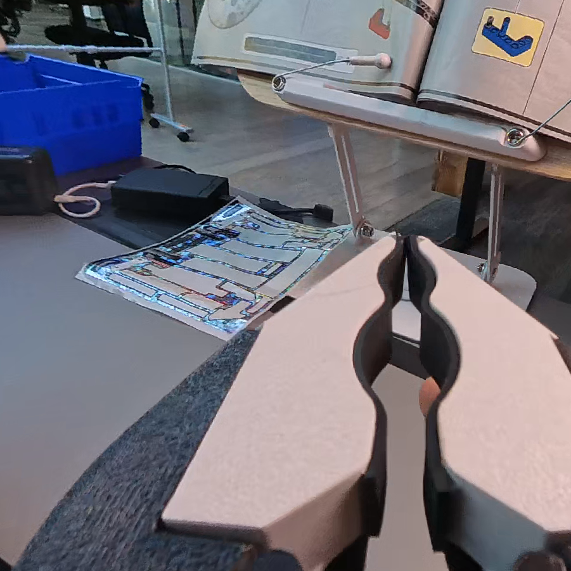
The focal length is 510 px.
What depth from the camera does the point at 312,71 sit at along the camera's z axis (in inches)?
15.31

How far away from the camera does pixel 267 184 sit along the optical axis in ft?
8.883

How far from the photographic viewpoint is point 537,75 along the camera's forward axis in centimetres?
27.5

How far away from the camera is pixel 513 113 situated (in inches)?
11.09

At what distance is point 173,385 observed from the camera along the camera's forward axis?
0.354m

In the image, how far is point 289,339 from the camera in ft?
0.318

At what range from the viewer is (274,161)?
303.5 cm

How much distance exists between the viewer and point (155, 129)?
3574 millimetres

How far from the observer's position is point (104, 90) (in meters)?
0.691
